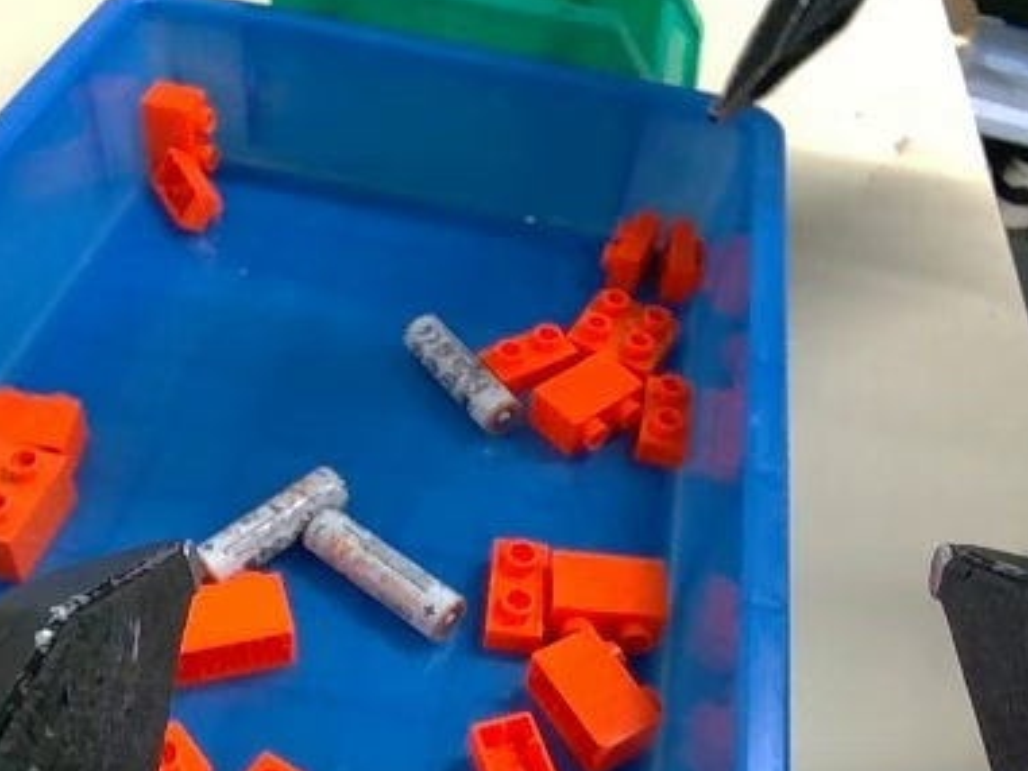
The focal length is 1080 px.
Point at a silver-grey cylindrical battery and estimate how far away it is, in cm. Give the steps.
Pixel: (354, 551)
Edges: (310, 521), (455, 624)
Size in pixels = sqrt((455 - 310)**2 + (624 - 521)**2) = 178 px
True size ~ 4.6 cm
Depth = focal length * true size / size in pixels = 1080 * 4.6 / 178 = 27.9 cm
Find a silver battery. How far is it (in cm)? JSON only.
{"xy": [254, 537], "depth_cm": 27.0}
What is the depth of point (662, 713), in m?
0.25
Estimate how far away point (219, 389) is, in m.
0.32
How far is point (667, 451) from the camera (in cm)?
30.8
